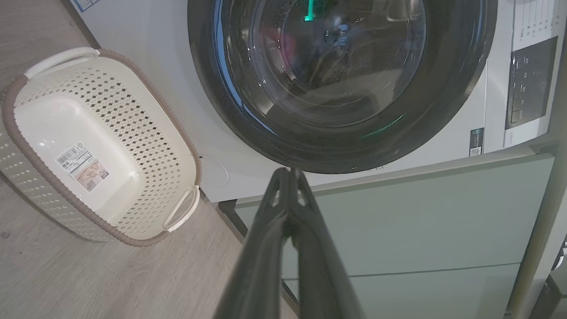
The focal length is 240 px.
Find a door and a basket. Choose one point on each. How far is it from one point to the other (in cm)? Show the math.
Door: at (453, 99), depth ≈ 40.3 cm
Basket: at (143, 123), depth ≈ 49.3 cm
Gap in the image plane ≈ 57.6 cm
Depth gap = 49.3 − 40.3 = 9.0 cm
Total distance = √(gap in the image plane² + depth gap²) = √(57.6² + 9.0²) = 58.3 cm
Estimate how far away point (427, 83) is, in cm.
41.5
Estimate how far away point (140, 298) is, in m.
0.490
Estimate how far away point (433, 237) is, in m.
0.641
